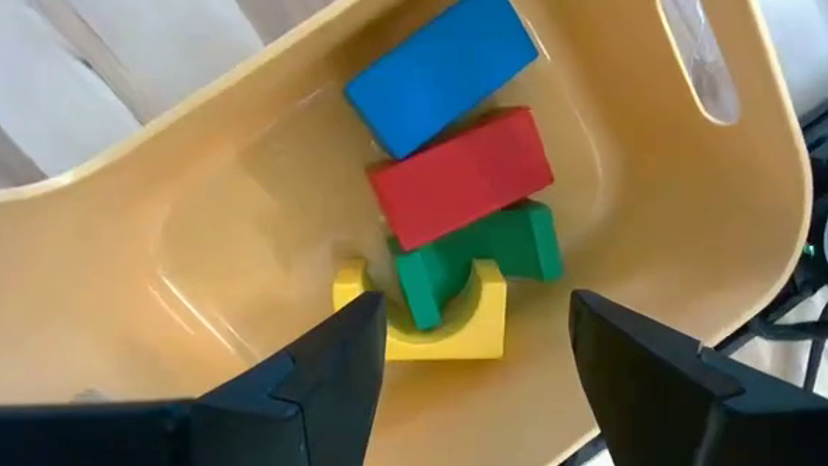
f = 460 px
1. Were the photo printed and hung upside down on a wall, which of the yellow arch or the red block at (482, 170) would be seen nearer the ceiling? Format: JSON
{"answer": "the yellow arch"}
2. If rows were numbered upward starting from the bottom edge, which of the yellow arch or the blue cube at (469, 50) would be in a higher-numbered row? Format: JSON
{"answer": "the blue cube"}
